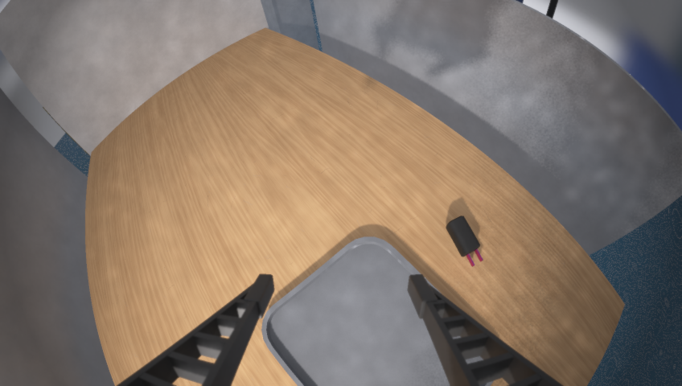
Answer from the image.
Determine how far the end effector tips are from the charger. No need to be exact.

8 inches

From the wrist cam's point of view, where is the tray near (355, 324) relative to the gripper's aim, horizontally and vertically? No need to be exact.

1 inch to the right and 5 inches down

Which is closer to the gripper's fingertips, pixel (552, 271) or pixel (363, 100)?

pixel (552, 271)

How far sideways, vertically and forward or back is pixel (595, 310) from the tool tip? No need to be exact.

14 inches to the right, 5 inches down and 2 inches forward

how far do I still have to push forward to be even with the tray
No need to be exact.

4 inches

